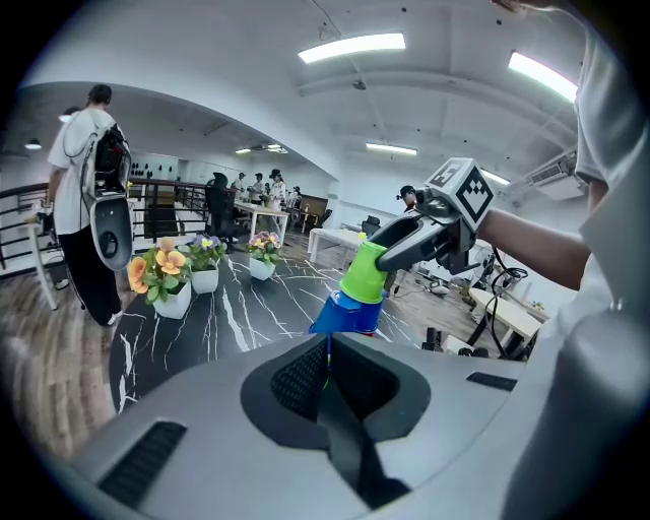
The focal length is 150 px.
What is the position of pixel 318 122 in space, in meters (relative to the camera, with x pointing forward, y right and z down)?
(3.092, -0.230, -3.429)

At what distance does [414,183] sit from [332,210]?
2.674 meters

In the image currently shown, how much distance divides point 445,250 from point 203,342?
0.433 meters

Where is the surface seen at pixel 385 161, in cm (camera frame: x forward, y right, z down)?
(405.4, 175.2, -295.7)

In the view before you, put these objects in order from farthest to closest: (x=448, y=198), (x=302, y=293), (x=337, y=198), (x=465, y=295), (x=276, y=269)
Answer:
(x=337, y=198) → (x=465, y=295) → (x=276, y=269) → (x=302, y=293) → (x=448, y=198)

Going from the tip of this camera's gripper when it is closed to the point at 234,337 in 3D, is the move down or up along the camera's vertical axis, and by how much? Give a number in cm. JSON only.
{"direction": "down", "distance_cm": 9.9}

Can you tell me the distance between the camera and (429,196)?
0.197 m

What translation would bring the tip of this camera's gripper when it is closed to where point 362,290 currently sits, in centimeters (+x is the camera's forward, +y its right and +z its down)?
(10.2, 4.1, -0.8)

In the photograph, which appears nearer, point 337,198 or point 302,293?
point 302,293

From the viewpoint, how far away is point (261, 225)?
359.3cm

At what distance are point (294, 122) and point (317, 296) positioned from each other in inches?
148.92

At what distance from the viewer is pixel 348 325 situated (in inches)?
7.76

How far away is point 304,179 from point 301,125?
84.51 inches

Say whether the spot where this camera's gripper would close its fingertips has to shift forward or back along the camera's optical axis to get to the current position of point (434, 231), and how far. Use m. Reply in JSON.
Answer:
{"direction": "forward", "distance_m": 0.060}

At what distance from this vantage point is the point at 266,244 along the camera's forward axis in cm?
43.9

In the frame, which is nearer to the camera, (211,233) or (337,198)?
(211,233)

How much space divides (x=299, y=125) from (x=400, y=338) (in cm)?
406.5

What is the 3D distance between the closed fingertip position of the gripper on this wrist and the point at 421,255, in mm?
147

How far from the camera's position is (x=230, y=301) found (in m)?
0.341

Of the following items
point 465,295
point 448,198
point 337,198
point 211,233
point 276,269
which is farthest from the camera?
point 337,198

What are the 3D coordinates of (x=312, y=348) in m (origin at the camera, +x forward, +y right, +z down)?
(0.084, -0.009, 0.054)

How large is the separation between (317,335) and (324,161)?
15.565ft

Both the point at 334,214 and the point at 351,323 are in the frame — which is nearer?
the point at 351,323

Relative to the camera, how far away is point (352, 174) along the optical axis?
179.44 inches

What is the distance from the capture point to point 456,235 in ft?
0.543

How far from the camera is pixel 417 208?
22.6 cm

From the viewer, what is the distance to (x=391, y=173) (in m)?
4.036
